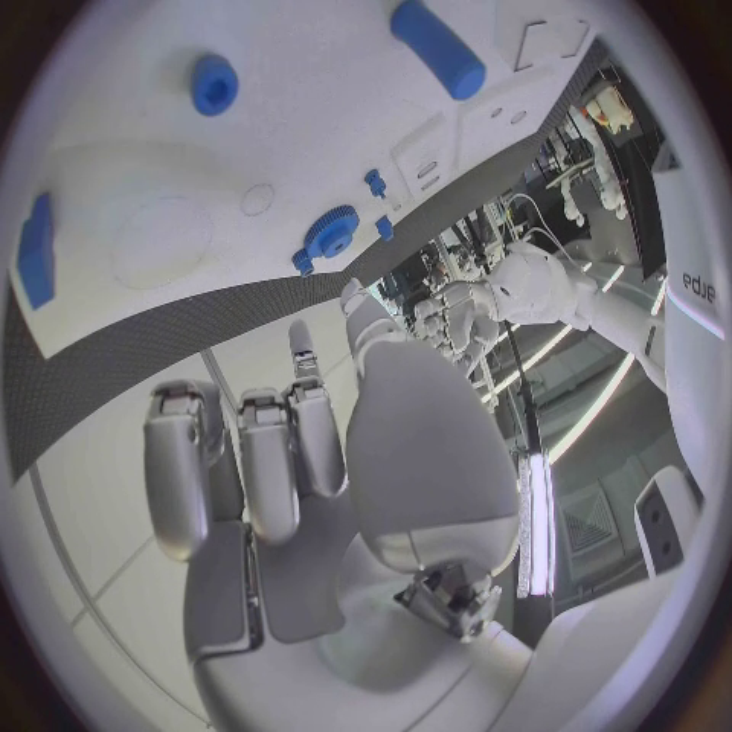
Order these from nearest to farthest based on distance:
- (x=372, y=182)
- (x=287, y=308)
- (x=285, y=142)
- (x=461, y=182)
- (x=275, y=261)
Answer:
(x=285, y=142) → (x=372, y=182) → (x=275, y=261) → (x=461, y=182) → (x=287, y=308)

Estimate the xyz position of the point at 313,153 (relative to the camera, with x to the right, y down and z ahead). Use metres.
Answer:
(-0.028, -0.106, 0.100)

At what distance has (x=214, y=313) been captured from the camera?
0.200m

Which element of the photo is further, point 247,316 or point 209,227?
point 247,316

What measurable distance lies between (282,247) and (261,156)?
0.106m

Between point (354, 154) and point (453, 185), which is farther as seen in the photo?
point (453, 185)

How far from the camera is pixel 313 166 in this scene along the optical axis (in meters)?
0.112

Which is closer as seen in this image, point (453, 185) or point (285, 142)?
point (285, 142)

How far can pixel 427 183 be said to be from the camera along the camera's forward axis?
0.206 m

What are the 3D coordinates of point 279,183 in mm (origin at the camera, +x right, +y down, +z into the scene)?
(-51, -94, 107)

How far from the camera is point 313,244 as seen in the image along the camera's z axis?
18.6 cm

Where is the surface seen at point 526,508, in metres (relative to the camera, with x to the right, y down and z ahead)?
(0.529, 0.361, 0.461)

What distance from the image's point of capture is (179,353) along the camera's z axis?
20.6 centimetres

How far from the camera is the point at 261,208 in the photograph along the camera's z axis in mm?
117

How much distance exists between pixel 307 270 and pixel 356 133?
0.435 feet

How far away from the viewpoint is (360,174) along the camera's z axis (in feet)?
0.482

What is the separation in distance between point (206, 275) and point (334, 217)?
0.398 ft

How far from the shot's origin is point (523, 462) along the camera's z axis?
21.06 inches

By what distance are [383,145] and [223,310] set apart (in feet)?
0.712

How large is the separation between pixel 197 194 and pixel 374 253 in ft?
1.272

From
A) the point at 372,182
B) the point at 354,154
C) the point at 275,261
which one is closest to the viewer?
the point at 354,154

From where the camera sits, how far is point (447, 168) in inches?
7.56

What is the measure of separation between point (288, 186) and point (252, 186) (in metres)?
0.028
